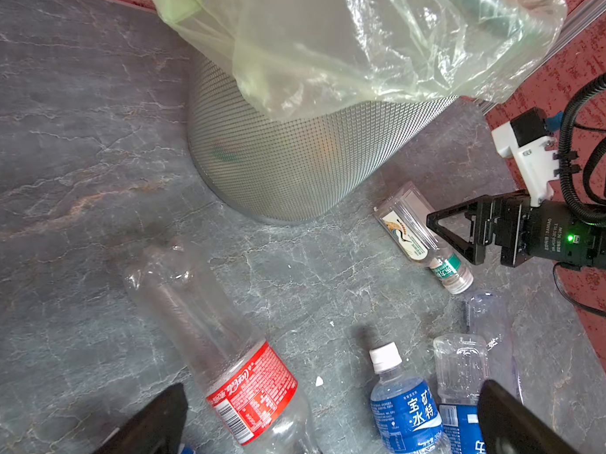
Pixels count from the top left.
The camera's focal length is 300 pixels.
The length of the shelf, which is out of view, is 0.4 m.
<question>Please compute the straight-line distance between the red-label bottle at pixel [250, 392] and the spot at pixel [599, 53]. Use mm.</question>
<answer>It comes to 860 mm.</answer>
<question>If I'm looking through this camera, how far away is the spot at pixel [361, 364]? Use mm.</question>
<answer>Looks like 338 mm.</answer>
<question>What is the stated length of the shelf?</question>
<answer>0.4 m</answer>
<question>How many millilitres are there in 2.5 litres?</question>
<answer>2,500 millilitres</answer>
<question>Which is closer to the camera if you compare the red-label bottle at pixel [250, 392] and the spot at pixel [101, 51]?</question>
<answer>The red-label bottle at pixel [250, 392] is nearer the lens.</answer>
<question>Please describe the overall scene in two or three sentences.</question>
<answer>A silver mesh bin lined with a pale yellowish-green plastic bag stands on a grey surface with a veined, stone-like pattern. Clear plastic bottles, some with red or blue labels, lie around it. A black robotic gripper with a green indicator light and cables is visible on the right, and the blurred dark fingers of another gripper appear along the lower edge.</answer>
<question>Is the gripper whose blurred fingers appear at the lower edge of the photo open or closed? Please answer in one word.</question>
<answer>Open</answer>
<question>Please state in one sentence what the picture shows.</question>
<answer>The picture shows several plastic bottles lying on a grey, marble-patterned surface beside a mesh bin, with a black robotic gripper reaching in from the right.</answer>
<question>Please tell me the depth of the spot at pixel [247, 166] as seen from the camera. Use mm.</question>
<answer>The depth is 286 mm.</answer>
